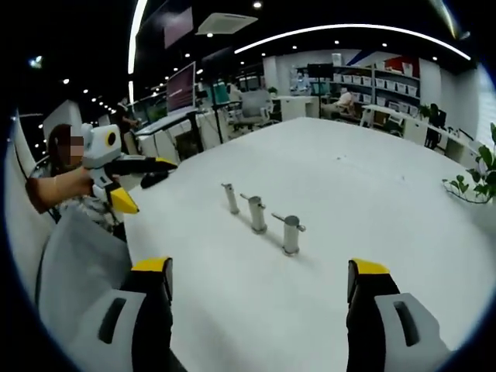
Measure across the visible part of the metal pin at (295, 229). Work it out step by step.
True size ~ 3.0 cm
Edge pixels: (283, 234), (305, 226)
Size in pixels = sqrt((305 - 283)**2 + (234 - 226)**2) = 23 px
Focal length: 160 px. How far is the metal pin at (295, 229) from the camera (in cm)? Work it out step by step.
Distance = focal length * true size / size in pixels = 160 * 3.0 / 23 = 20.9 cm
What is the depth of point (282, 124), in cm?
91.6
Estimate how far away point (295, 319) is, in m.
0.143
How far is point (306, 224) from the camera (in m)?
0.270
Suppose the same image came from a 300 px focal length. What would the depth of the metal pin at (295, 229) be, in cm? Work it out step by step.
Distance = focal length * true size / size in pixels = 300 * 3.0 / 23 = 39.1 cm
